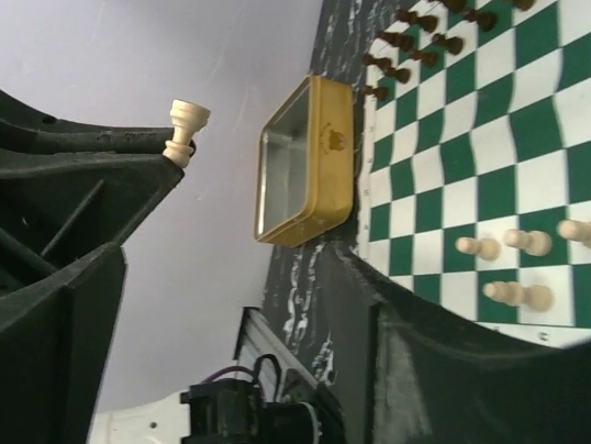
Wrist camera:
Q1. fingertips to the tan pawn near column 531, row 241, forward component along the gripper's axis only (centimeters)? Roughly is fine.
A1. 9 centimeters.

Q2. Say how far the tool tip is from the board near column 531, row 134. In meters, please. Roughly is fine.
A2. 0.28 meters.

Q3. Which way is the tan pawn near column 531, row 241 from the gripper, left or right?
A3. Right.

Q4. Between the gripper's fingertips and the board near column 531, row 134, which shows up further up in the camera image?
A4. The board near column 531, row 134.

